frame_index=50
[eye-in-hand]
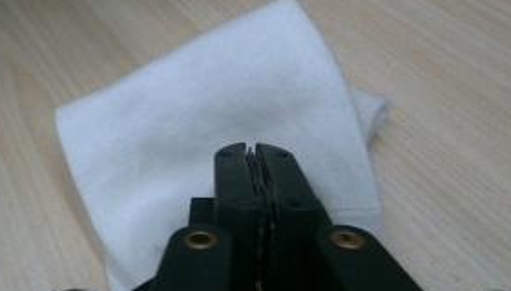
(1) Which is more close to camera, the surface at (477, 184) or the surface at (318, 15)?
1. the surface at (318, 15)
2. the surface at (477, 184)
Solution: 2. the surface at (477, 184)
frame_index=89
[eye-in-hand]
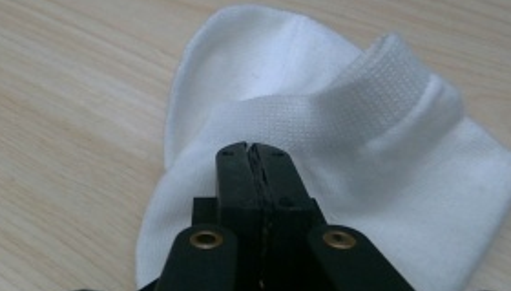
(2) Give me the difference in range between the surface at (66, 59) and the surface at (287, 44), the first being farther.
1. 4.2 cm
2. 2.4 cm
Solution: 2. 2.4 cm
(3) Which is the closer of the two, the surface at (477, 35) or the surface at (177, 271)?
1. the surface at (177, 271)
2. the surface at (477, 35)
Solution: 1. the surface at (177, 271)
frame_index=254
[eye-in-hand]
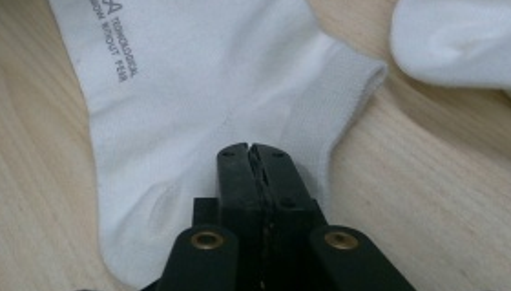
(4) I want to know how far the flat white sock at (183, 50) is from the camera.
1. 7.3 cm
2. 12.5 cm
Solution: 2. 12.5 cm
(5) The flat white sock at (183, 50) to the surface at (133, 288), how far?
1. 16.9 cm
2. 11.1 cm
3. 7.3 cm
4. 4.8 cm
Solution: 3. 7.3 cm
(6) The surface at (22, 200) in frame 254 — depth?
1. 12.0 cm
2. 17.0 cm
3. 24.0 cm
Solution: 1. 12.0 cm
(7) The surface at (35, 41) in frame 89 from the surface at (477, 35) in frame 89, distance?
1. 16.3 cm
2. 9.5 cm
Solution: 1. 16.3 cm
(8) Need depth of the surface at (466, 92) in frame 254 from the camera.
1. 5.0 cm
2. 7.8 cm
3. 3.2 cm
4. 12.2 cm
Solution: 4. 12.2 cm
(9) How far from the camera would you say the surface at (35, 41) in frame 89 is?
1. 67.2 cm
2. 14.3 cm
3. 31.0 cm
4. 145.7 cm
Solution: 2. 14.3 cm
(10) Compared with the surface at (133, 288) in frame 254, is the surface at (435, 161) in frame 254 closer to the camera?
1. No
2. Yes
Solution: 1. No
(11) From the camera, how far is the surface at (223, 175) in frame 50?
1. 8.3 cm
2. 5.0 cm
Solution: 1. 8.3 cm
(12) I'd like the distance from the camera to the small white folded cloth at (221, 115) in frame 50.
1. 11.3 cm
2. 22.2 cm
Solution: 1. 11.3 cm
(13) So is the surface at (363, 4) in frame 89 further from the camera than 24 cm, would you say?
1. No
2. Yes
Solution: 1. No
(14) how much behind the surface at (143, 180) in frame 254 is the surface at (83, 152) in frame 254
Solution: 2.4 cm
